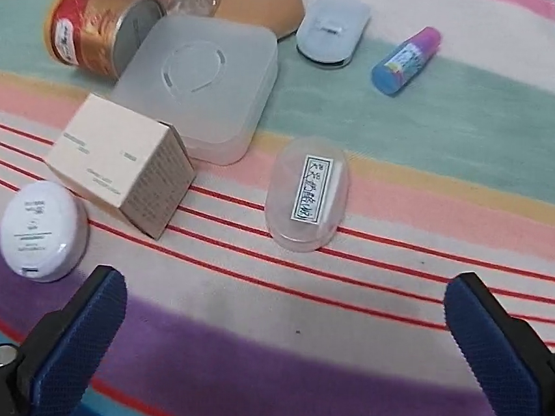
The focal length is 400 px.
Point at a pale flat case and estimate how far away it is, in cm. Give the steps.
Pixel: (334, 30)
Endpoints: (304, 17), (359, 42)
Size in pixels = √((359 - 304)² + (42 - 17)²) = 60 px
Physical size ≈ 3.9 cm
Depth = focal length × physical size / size in pixels = 400 × 3.9 / 60 = 26.0 cm
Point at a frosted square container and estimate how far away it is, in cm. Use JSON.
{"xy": [202, 82], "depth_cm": 20.9}
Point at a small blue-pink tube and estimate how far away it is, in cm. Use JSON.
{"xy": [405, 60], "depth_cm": 22.0}
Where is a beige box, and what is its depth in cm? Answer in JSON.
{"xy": [124, 163], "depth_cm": 16.1}
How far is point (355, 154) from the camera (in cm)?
21.5
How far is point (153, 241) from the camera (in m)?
0.198
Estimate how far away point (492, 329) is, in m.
0.078
